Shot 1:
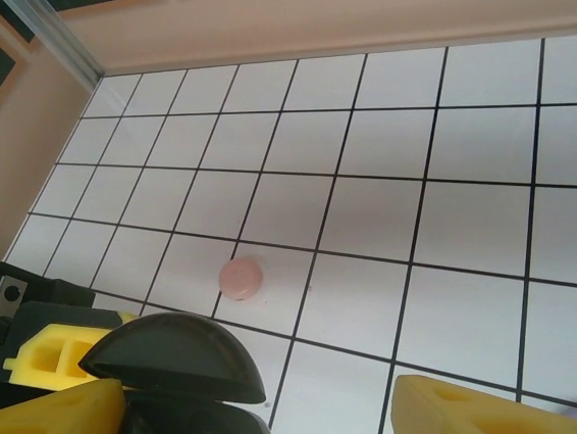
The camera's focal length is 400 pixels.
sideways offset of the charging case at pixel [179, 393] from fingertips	left by 1.9 centimetres
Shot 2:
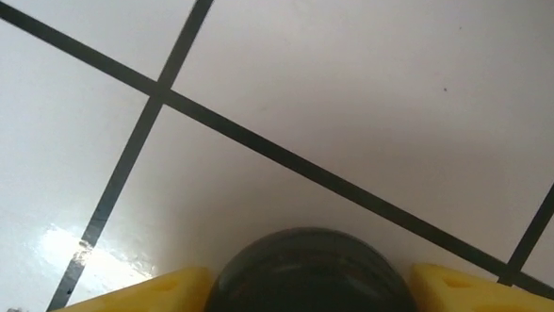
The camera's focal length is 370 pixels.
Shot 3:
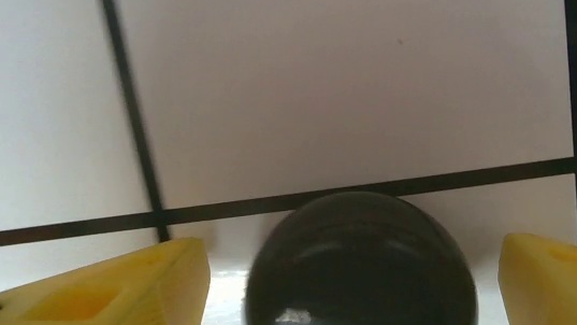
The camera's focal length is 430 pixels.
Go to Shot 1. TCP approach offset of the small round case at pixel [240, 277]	32.4 centimetres
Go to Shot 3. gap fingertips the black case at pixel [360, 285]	1.2 centimetres
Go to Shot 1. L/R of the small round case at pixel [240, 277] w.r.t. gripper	left
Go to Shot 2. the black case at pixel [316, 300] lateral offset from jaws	right by 0.1 centimetres
